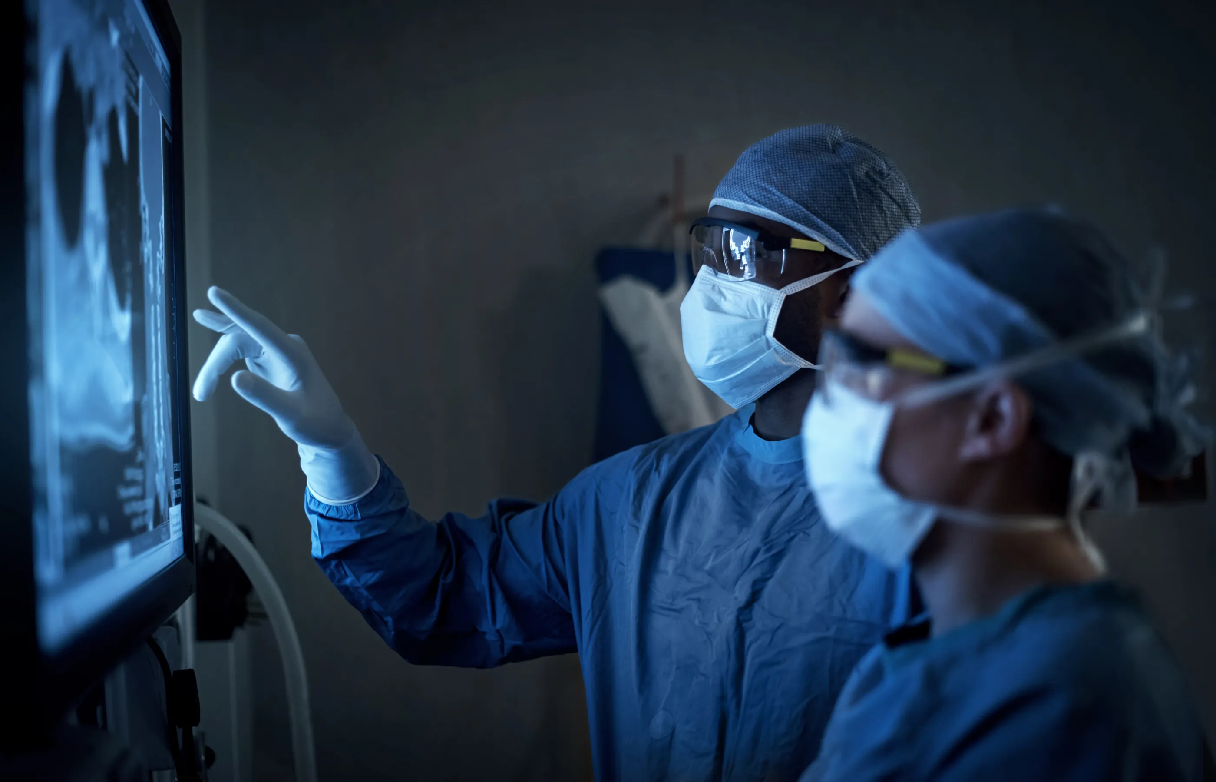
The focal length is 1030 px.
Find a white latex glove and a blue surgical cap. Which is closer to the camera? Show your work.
White latex glove: at (287, 396), depth ≈ 83.3 cm
Blue surgical cap: at (823, 189), depth ≈ 93.4 cm
Depths: 83.3 < 93.4
Closer to the camera: white latex glove
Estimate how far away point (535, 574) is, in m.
0.999
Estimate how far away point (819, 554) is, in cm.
86.3
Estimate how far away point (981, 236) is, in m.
0.647
